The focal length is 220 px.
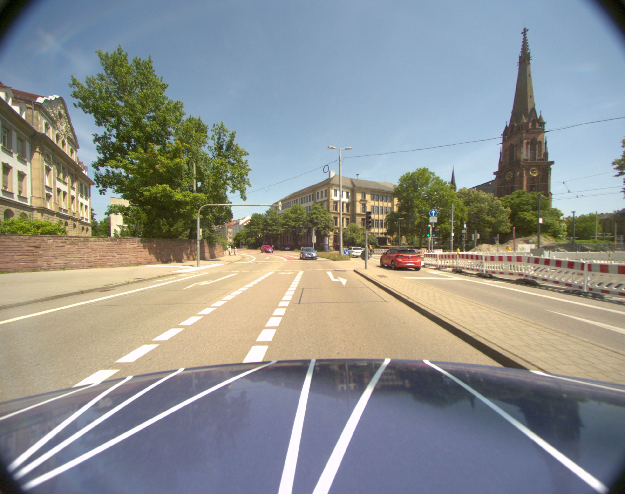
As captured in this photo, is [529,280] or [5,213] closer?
[529,280]

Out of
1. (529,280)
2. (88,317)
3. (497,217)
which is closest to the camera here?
(88,317)

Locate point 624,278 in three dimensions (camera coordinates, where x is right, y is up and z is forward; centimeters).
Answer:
(852, -79, 602)

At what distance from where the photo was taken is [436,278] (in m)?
11.3

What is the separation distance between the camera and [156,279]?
1197 centimetres

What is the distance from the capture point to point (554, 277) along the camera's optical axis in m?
12.0

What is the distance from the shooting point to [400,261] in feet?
43.4

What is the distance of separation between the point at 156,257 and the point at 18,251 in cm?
750

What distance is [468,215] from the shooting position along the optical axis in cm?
5063

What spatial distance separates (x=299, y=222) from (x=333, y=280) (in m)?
59.9

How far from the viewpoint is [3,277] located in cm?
1177

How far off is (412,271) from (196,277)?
1345cm

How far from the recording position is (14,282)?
10.3 m

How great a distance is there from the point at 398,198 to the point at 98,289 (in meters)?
63.0

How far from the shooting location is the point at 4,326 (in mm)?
5066

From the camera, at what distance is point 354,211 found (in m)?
68.7

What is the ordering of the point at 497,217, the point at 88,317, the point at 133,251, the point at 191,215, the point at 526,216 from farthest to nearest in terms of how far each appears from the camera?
the point at 526,216 > the point at 497,217 > the point at 191,215 > the point at 133,251 > the point at 88,317

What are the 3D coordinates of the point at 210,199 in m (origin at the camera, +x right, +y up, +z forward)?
(-11.97, 5.80, 25.40)

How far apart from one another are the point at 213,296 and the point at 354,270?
9.41 meters

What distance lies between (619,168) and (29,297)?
63.3 m

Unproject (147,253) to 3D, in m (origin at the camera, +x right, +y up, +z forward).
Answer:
(-14.24, -0.38, 18.77)

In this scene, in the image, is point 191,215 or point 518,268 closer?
point 518,268
